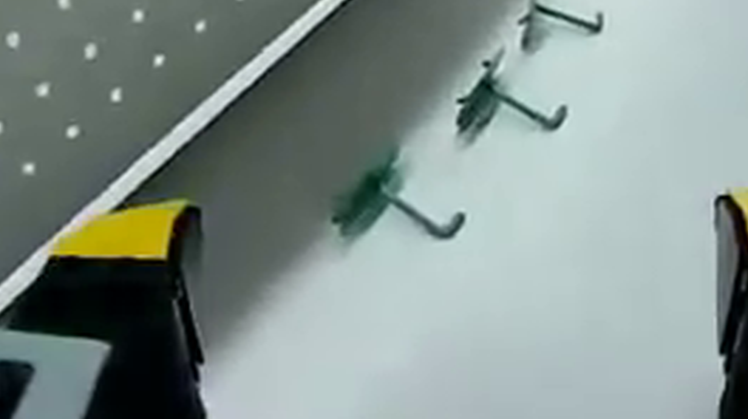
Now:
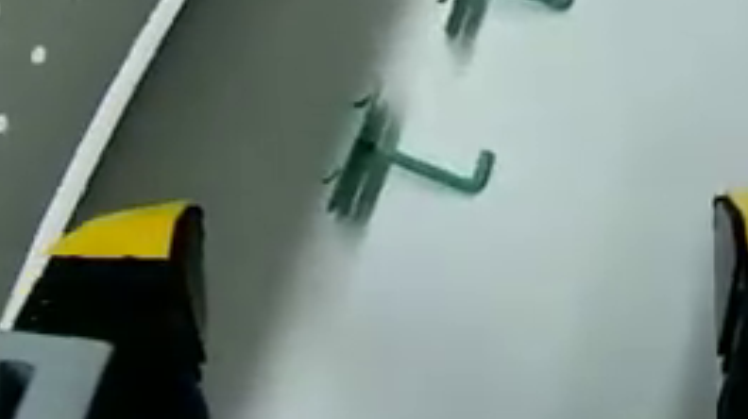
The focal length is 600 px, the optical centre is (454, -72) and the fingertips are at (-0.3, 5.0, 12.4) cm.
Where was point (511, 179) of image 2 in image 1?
[485, 237]
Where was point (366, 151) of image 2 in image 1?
[373, 188]
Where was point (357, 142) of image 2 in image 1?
[368, 176]
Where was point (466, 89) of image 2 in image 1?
[463, 167]
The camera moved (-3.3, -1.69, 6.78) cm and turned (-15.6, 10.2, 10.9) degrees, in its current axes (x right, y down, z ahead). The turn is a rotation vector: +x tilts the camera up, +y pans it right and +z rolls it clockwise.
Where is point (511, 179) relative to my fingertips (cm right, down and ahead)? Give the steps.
Match in image 1: (485, 237)
Lens distortion: too large to triangulate
Estimated depth ≈ 17.4 cm
Right of the camera ≈ 1.8 cm
Down from the camera ≈ 7.8 cm
From the fingertips = (right, down, depth) - fingertips = (1.8, 7.8, 17.4) - (-0.3, 5.0, 12.4) = (2.1, 2.8, 5.0) cm
Between the fingers? no
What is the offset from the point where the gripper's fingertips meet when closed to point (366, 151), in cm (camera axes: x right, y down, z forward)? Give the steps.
Match in image 1: (373, 188)
Lens distortion: too large to triangulate
Estimated depth ≈ 17.5 cm
Right of the camera ≈ -2.7 cm
Down from the camera ≈ 6.9 cm
From the fingertips = (right, down, depth) - fingertips = (-2.7, 6.9, 17.5) - (-0.3, 5.0, 12.4) = (-2.4, 1.9, 5.1) cm
Between the fingers? no
